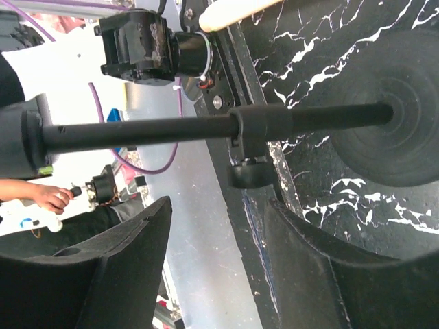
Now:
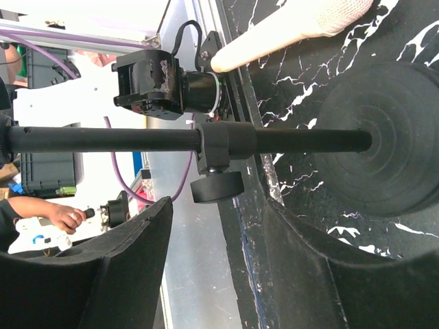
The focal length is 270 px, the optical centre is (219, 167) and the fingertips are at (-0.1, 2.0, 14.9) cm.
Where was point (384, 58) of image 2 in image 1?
[392, 7]
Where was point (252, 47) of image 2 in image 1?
[243, 4]
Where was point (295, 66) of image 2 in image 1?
[293, 20]
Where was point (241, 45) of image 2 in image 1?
[231, 2]
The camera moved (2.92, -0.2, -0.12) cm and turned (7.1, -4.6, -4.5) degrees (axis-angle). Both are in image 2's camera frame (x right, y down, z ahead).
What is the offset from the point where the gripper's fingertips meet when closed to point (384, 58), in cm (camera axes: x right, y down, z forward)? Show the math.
Match in image 1: (392, 7)
Lens distortion: small
Without the rotation = (392, 7) rotated by (-7.1, 4.6, 4.5) degrees = (423, 56)
Disparity in x = 423 − 384 = 39 px
Pixels from centre = 423 − 219 = 204 px
Depth = (focal length × move right − pixels from centre × move ahead) / disparity = (270 × 2.92 − 204 × (-0.12)) / 39 = (788.4 − (-24.48)) / 39 = 812.88 / 39 = 20.8 cm
Right of the camera ≈ 12.9 cm
Down from the camera ≈ -8.5 cm
Offset = (right, down, depth) − fingertips = (12.9, -8.5, 20.8) − (-0.1, 2.0, 14.9) = (13.0, -10.5, 5.9) cm
Is that point where the fingertips would close? no
